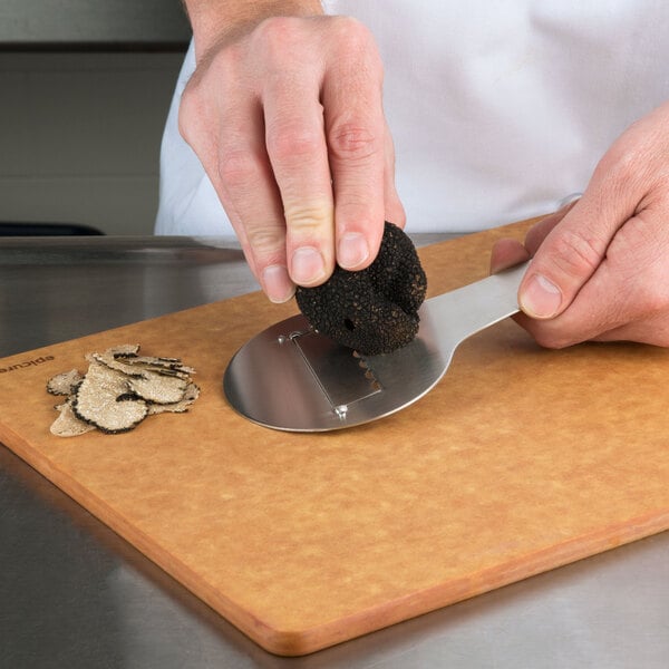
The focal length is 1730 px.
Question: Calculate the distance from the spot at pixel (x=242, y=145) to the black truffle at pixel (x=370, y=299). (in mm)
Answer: About 83 mm apart.

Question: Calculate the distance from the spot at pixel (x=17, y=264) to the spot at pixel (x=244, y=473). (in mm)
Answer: About 265 mm apart.

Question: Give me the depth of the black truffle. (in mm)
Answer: About 672 mm.

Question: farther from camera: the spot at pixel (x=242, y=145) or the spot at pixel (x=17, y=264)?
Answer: The spot at pixel (x=17, y=264) sits farther back.

